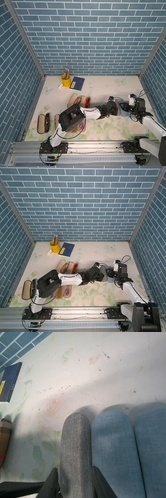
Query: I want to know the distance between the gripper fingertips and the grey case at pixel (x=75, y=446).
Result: 5.8 centimetres from the fingertips.
